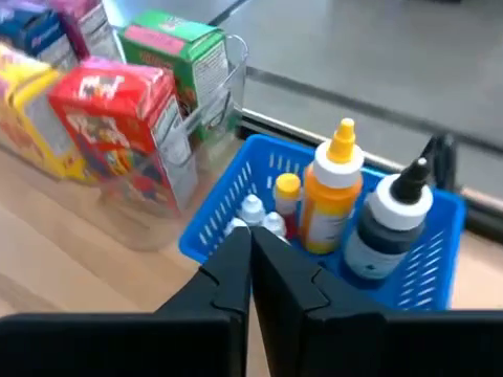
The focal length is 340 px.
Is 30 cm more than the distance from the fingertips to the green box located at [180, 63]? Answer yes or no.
yes
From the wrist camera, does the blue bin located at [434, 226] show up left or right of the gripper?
From the hand's current position, the blue bin located at [434, 226] is to the right.
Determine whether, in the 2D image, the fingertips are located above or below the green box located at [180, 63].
The fingertips appear below the green box located at [180, 63] in the 2D image.
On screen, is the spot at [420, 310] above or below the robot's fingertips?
In the frame, the spot at [420, 310] is below the robot's fingertips.
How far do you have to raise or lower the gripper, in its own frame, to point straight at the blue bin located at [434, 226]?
The up/down move of the end effector in its own frame that lines it up with the blue bin located at [434, 226] is 5.3 cm down.
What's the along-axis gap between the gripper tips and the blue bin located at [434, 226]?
Counting only the direction the gripper points, the blue bin located at [434, 226] is ahead of the jaw tips by 11.8 cm.
